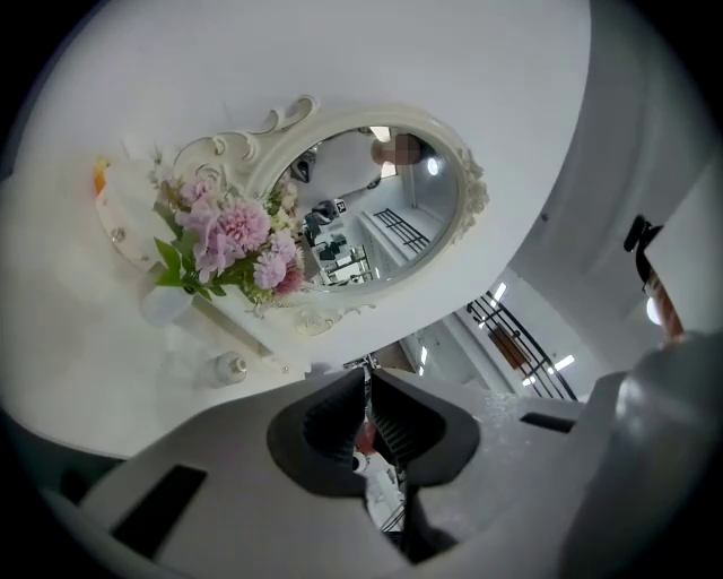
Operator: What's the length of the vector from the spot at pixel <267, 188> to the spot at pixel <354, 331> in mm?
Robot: 601 mm or so.
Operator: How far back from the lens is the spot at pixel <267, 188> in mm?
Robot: 270 mm.
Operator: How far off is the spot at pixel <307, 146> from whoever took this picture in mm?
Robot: Roughly 251 mm.
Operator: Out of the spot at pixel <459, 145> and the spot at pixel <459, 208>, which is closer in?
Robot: Closer: the spot at pixel <459, 145>
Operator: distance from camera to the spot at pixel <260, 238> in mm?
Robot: It's roughly 162 mm from the lens.
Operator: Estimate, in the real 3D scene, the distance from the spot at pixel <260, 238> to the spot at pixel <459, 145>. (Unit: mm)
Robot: They're about 460 mm apart.
